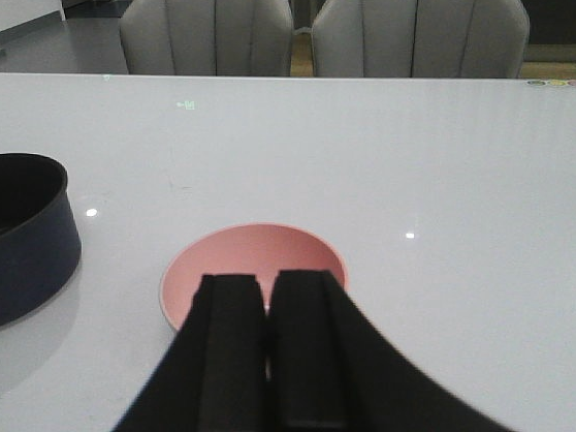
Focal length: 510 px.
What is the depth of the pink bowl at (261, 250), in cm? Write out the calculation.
True span: about 13.6 cm
Opposite edges: (160, 288), (332, 248)
Apparent span = sqrt((332 - 160)^2 + (288 - 248)^2) = 177 px
Depth = focal length * true span / apparent span = 510 * 13.6 / 177 = 39.2 cm
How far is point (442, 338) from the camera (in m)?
0.383
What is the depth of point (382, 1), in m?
1.220
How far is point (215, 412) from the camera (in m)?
0.076
